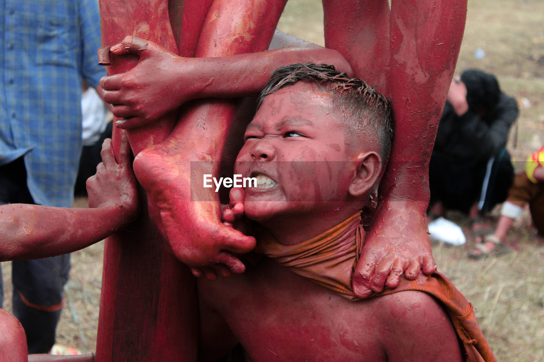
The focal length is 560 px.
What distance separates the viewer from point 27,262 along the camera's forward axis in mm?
2307

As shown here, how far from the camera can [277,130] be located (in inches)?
46.9

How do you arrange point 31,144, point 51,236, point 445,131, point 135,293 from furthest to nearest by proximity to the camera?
1. point 445,131
2. point 31,144
3. point 135,293
4. point 51,236

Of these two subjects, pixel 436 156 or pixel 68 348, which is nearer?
pixel 68 348

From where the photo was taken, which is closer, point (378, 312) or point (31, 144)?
point (378, 312)

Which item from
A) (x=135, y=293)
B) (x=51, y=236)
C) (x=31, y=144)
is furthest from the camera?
(x=31, y=144)

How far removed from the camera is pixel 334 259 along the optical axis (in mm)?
1229

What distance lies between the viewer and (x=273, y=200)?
1151 millimetres

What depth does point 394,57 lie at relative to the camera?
127 cm

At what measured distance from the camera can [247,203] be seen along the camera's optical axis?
116 cm

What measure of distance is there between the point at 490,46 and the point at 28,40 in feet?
22.3

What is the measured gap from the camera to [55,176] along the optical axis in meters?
2.29

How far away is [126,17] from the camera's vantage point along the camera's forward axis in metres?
1.24

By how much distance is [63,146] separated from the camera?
2309 millimetres

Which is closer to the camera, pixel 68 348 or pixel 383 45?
pixel 383 45

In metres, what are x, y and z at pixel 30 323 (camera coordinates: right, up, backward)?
(-1.03, -0.61, -2.38)

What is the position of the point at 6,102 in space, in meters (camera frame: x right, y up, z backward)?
(-1.05, 0.31, -2.21)

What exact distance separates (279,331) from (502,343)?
1.77 metres

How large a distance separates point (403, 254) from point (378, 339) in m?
0.19

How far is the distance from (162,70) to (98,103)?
2659 millimetres

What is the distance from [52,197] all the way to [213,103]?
52.0 inches

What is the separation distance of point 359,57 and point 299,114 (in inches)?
13.6

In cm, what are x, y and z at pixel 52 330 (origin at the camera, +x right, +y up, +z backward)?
(-95, -65, -241)
